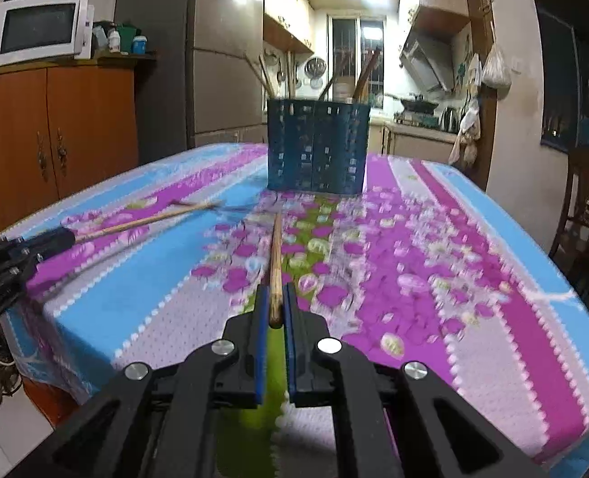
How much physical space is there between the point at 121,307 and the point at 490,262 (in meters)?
0.34

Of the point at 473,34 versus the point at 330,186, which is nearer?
the point at 330,186

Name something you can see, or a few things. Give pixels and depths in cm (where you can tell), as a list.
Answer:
- orange cabinet (40, 141)
- table (478, 272): 22.7 cm
- microwave (40, 30)
- grey fridge (184, 41): 80.6 cm

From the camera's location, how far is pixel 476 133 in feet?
4.03

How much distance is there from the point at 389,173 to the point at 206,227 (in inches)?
16.27

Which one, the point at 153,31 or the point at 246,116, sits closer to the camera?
the point at 153,31

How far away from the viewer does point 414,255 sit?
0.26m

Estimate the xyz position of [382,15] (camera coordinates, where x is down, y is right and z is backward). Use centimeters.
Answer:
(-289.4, 122.3, -262.2)

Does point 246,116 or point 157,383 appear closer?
point 157,383

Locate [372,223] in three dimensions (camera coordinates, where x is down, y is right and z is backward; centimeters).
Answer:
(-1.7, 9.1, -31.7)

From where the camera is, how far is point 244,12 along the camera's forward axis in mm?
990

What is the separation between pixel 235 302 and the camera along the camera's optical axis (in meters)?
0.19

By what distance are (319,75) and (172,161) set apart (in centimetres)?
326.9

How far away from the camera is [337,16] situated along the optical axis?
2.80 meters

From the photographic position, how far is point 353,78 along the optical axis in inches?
126.07

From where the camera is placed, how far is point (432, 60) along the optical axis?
1.73 meters

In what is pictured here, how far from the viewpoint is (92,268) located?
0.21 meters

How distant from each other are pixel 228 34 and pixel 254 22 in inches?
10.65
